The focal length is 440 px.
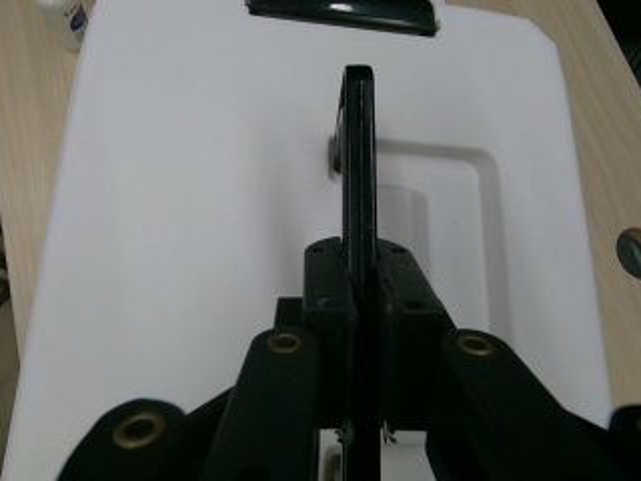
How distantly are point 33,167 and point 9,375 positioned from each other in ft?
0.600

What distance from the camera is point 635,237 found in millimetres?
415

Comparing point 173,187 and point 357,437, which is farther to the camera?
point 173,187

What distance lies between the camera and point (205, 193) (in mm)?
170

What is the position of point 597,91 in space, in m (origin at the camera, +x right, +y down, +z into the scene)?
(0.282, -0.152, 0.447)

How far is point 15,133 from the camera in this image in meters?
0.341

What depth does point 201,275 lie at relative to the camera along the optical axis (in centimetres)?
16.2

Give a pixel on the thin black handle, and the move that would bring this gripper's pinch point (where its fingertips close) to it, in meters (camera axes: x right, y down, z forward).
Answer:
(359, 151), offset (0.003, -0.027, -0.011)

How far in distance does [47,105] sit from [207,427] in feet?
1.253

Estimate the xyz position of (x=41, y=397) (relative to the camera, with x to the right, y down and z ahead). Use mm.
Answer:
(-87, 49, 132)

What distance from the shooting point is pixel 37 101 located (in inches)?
13.79

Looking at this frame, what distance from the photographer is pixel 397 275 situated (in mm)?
89

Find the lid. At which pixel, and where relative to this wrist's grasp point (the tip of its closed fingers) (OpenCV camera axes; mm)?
[195, 201], offset (-55, -22, 56)

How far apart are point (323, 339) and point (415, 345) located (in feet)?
0.053

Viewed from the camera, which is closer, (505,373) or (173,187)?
(505,373)

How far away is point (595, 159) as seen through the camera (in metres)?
0.423

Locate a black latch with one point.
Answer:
(341, 11)

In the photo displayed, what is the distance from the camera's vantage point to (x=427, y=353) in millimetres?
77

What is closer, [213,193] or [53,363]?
[53,363]

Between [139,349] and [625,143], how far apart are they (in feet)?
1.583
